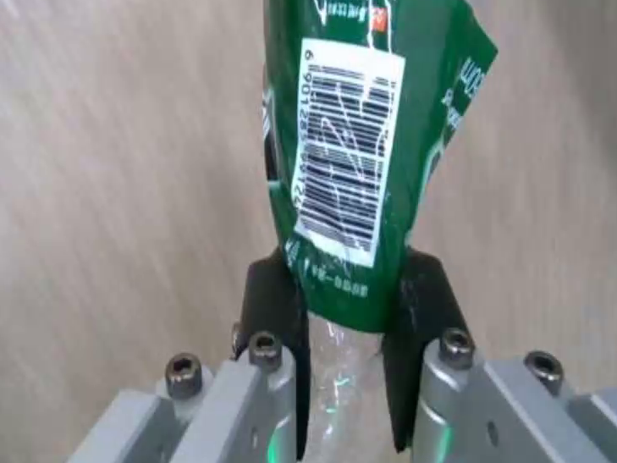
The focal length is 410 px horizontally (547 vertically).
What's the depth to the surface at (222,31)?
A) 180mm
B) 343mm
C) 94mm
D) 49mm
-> B
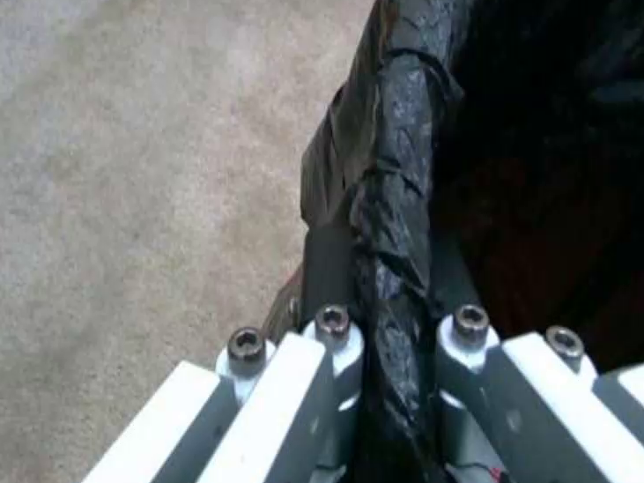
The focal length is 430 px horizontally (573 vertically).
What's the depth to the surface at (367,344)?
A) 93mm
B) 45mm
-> A
